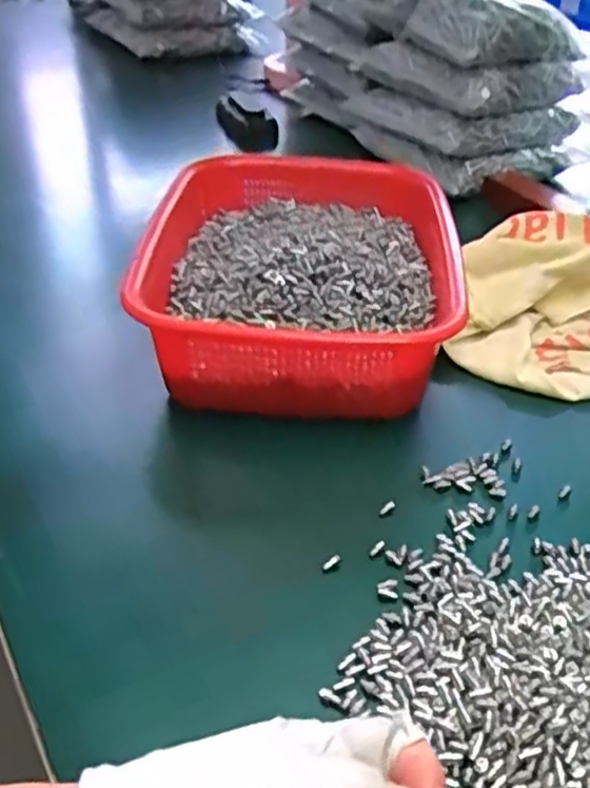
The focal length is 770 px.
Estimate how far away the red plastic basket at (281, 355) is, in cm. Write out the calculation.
Edges: (120, 288), (466, 286)
Actual size ≈ 24.9 cm
Apparent size = √((466 − 120)² + (288 − 286)²) = 346 px
Depth = focal length × actual size / apparent size = 770 × 24.9 / 346 = 55.4 cm
